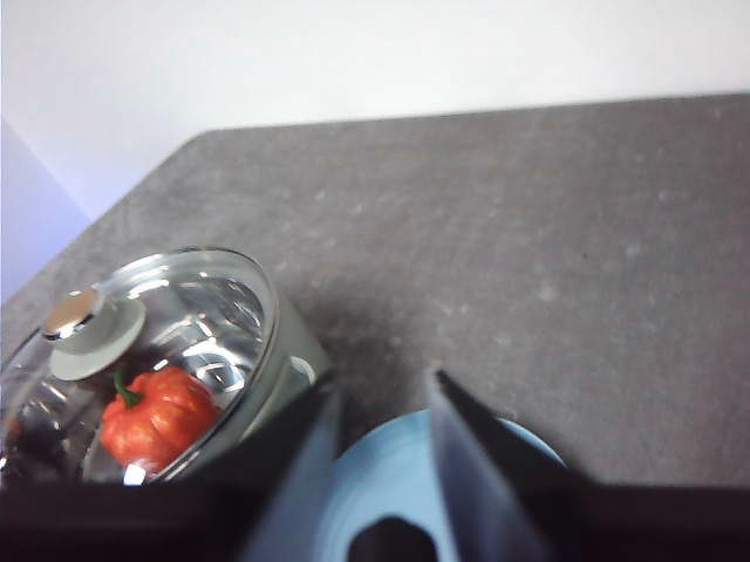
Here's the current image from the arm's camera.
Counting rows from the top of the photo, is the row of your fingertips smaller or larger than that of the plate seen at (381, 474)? The row number is smaller for the fingertips.
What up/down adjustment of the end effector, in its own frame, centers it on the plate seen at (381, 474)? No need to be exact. It's 8 in down.
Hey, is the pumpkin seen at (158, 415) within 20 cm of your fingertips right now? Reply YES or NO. NO
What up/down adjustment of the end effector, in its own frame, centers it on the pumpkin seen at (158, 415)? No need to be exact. Shift 6 in down.
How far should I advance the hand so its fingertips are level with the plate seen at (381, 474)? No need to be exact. 8 in ahead.
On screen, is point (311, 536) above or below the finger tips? In the shot, point (311, 536) is below the finger tips.
